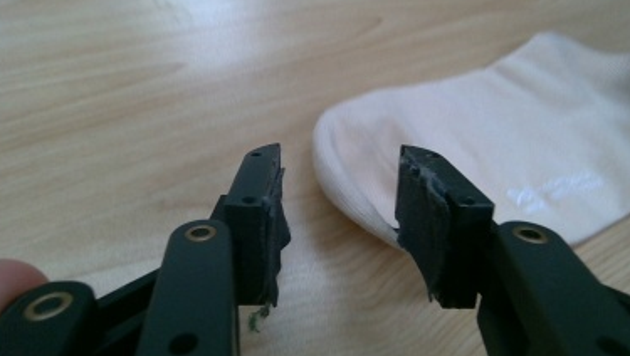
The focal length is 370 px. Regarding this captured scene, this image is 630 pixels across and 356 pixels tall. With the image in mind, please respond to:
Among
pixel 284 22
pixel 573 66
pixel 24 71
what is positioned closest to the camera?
pixel 24 71

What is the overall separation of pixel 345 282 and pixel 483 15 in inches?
6.53

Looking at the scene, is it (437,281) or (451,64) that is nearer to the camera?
(437,281)

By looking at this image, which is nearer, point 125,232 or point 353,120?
point 125,232

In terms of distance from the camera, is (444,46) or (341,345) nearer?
(341,345)

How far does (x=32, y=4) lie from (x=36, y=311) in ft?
0.498

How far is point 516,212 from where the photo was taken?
138 millimetres

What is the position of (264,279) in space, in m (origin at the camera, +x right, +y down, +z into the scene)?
(-0.011, 0.022, 0.078)

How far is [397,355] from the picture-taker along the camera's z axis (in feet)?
0.351

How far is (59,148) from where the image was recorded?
0.390ft

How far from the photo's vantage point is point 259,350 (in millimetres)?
101

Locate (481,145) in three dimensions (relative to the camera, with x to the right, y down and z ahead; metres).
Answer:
(0.068, -0.013, 0.151)

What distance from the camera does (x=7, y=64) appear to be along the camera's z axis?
0.131m

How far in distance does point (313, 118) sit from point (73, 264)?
0.093 metres

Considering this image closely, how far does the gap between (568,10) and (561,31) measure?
0.89 inches

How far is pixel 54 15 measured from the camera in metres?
0.146

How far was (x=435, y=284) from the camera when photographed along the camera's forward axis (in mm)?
79

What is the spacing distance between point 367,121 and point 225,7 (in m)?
0.088

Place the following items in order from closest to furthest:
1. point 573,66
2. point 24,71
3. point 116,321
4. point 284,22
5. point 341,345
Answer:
point 116,321 < point 341,345 < point 24,71 < point 284,22 < point 573,66

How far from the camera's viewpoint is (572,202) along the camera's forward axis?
14.5 cm

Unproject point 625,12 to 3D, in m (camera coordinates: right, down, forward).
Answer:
(0.186, -0.099, 0.221)

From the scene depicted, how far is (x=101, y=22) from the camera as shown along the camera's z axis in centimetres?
14.9

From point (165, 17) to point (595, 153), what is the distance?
7.72 inches
